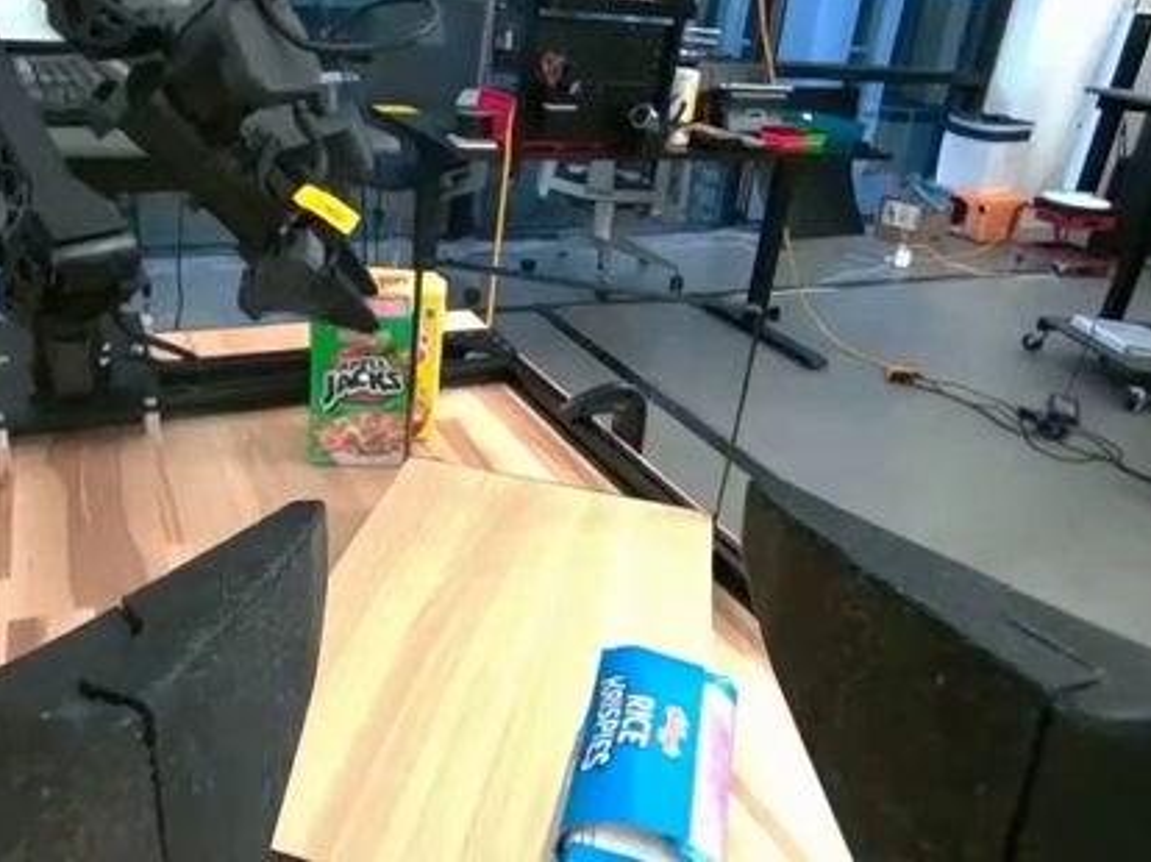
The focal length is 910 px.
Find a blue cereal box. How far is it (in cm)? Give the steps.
Position in the image: (651, 768)
Edge pixels: (575, 751), (733, 767)
Size in pixels = √((733 − 575)² + (767 − 751)²) = 159 px
Actual size ≈ 3.7 cm
Depth = focal length × actual size ÷ size in pixels = 910 × 3.7 ÷ 159 = 21.2 cm
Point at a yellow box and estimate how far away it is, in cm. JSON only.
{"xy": [393, 279], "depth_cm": 67.3}
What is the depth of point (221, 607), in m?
0.07
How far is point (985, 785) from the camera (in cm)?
6.4
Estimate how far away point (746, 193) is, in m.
4.83
